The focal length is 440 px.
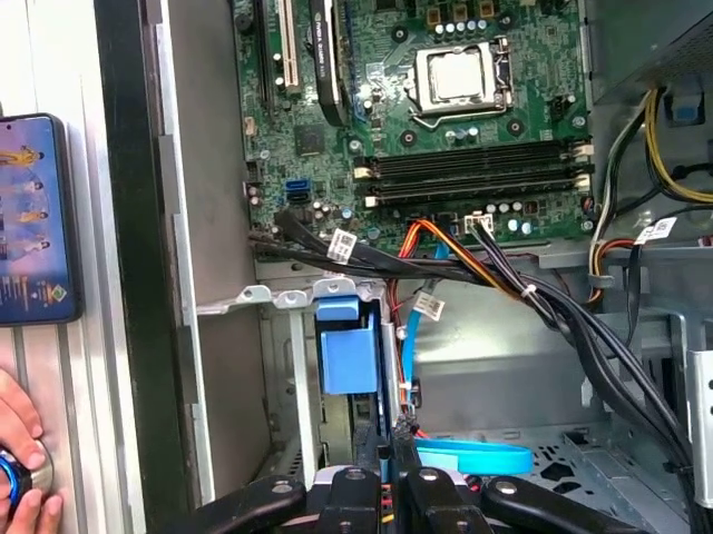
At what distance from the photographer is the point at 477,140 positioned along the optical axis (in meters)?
0.310

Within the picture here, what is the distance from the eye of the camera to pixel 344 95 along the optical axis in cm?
27.2

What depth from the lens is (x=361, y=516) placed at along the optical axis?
9.1cm

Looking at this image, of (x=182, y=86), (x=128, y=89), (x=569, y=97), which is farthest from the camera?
(x=569, y=97)

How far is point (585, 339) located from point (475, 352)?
11.2 centimetres

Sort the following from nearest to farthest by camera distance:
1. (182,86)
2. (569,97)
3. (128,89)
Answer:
(128,89)
(182,86)
(569,97)

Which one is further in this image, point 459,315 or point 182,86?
point 459,315

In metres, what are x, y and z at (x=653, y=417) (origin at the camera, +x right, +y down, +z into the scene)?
(0.138, 0.068, 0.202)

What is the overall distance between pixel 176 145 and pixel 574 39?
28.1 cm

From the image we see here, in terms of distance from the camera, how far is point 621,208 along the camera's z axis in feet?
1.018

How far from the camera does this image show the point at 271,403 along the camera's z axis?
1.114 ft

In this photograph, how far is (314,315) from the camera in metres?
0.186

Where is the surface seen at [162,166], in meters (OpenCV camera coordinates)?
(-0.076, -0.042, 0.172)

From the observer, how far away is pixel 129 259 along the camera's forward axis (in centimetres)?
16.9

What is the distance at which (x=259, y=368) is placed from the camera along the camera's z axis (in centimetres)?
32.8

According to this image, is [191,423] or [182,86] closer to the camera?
[191,423]

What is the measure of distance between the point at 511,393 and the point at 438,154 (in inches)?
7.30

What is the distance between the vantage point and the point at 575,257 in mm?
312

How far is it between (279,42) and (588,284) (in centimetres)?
28.1

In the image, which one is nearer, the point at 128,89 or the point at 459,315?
the point at 128,89

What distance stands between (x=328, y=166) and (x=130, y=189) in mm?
171

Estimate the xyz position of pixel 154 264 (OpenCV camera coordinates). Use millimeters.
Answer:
(-78, -3, 168)

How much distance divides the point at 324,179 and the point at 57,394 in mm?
284
